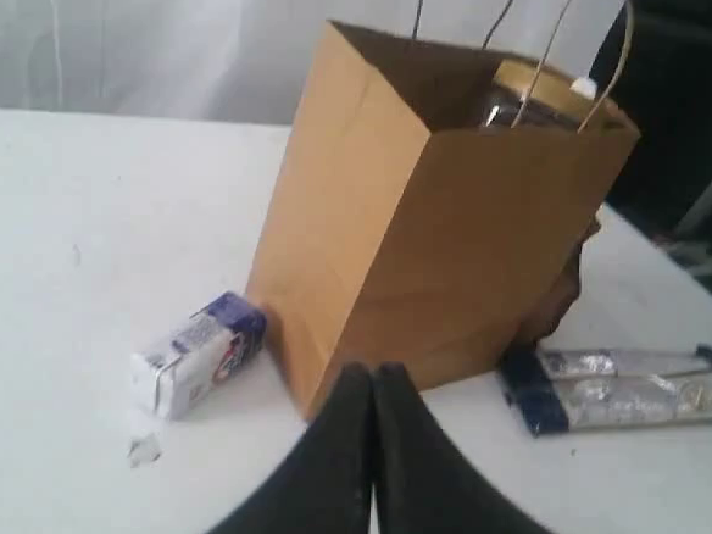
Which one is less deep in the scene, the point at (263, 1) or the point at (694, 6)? the point at (263, 1)
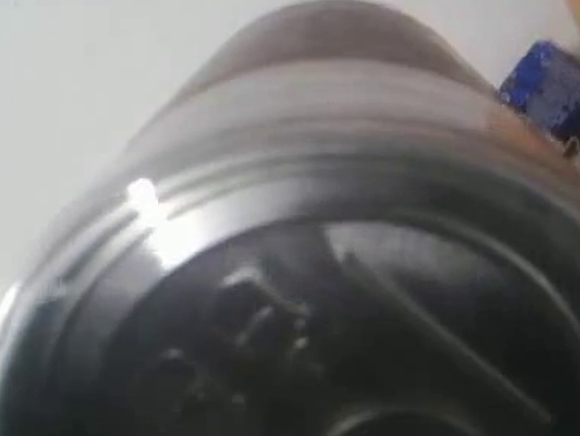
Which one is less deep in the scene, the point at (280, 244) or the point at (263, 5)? the point at (280, 244)
